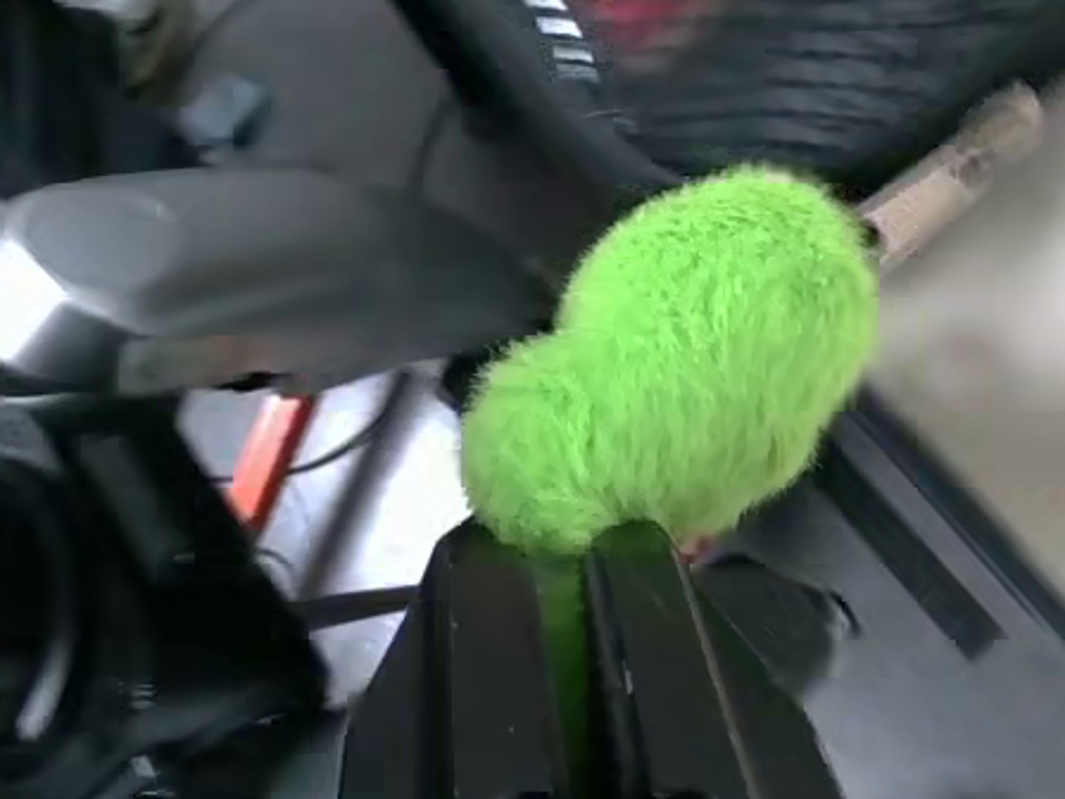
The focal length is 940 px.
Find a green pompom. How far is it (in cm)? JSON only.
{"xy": [695, 367], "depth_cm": 9.3}
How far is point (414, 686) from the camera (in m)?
0.074
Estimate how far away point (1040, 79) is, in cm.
14.6
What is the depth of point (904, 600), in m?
0.769
